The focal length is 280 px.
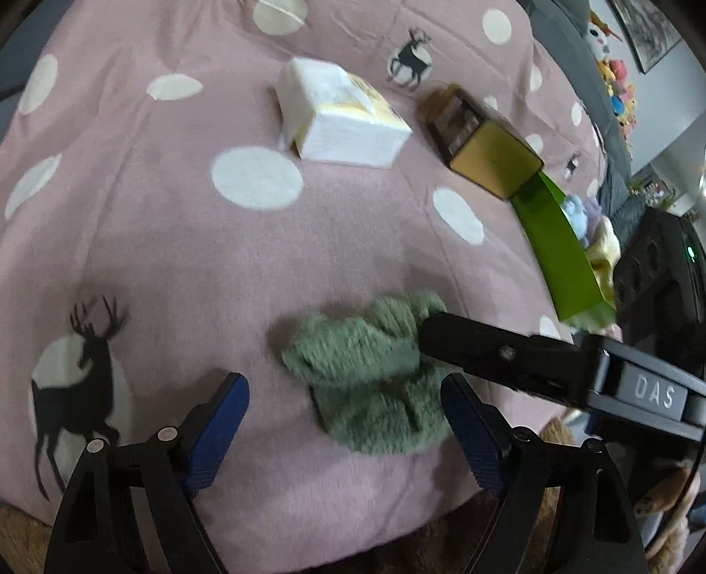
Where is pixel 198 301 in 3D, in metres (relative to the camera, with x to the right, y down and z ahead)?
(-0.078, 0.007, 0.128)

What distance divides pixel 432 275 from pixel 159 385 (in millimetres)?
190

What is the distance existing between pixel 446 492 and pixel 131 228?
249 mm

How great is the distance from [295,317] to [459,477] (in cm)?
14.7

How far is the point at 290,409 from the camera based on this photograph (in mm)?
123

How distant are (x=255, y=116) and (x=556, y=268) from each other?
1.309 feet

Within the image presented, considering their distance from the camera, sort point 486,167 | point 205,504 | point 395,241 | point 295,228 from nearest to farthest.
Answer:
point 205,504 < point 295,228 < point 395,241 < point 486,167

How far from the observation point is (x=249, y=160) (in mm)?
190

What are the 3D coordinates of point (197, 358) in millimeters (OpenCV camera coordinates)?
(-72, 33, 115)

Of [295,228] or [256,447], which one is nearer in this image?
[256,447]

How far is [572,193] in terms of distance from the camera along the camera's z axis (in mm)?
637

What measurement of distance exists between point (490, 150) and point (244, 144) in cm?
28.5

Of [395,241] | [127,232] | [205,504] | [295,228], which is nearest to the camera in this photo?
[205,504]

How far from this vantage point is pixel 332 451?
0.122 meters

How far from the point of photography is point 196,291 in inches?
5.12

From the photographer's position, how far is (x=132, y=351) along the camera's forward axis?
101 mm

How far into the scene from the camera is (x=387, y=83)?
1.134 feet

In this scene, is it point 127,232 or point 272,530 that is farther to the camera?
point 127,232

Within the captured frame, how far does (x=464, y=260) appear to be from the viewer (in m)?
0.240

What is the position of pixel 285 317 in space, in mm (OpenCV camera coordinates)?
(-35, 16, 146)

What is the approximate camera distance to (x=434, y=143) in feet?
1.176

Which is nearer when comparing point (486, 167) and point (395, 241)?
point (395, 241)

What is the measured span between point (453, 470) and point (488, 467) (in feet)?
0.334
